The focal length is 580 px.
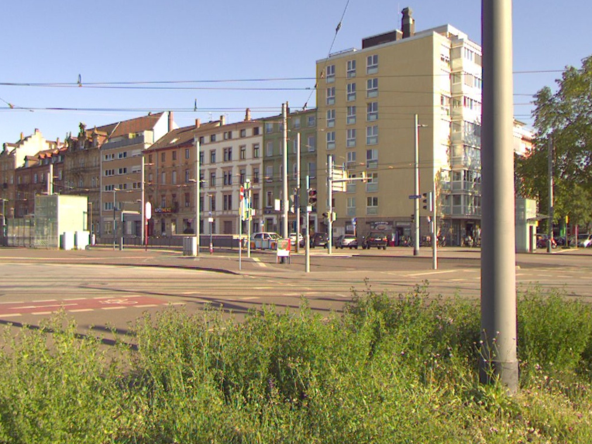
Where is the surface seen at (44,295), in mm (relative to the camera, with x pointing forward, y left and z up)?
(12113, 5536, -1547)

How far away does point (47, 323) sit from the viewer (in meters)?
8.77

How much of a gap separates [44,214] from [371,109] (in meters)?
44.7

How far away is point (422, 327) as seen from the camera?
615cm

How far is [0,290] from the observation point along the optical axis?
13186mm

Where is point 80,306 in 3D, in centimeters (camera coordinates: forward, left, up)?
(1072, 417, -157)

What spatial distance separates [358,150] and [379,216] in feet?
26.8

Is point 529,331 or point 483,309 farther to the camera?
point 529,331

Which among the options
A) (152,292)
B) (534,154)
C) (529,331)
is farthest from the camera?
(534,154)

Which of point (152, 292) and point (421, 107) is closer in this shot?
point (152, 292)

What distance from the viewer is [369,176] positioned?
70428 mm

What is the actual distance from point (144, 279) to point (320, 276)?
18.0 feet

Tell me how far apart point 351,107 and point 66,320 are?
65300 mm

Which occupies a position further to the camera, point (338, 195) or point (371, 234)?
point (338, 195)

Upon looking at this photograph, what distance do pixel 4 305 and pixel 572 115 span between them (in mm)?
65086

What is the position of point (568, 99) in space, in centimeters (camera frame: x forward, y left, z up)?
(6386, -2782, 1223)

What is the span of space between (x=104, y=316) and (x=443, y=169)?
6351cm

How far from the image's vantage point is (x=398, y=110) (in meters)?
68.0

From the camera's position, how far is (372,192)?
231 feet

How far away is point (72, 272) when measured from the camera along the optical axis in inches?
748

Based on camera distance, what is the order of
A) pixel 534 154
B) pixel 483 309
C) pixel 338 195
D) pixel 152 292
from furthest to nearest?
pixel 338 195
pixel 534 154
pixel 152 292
pixel 483 309

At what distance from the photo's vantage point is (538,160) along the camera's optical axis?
6594 cm

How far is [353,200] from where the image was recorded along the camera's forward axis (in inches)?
2813
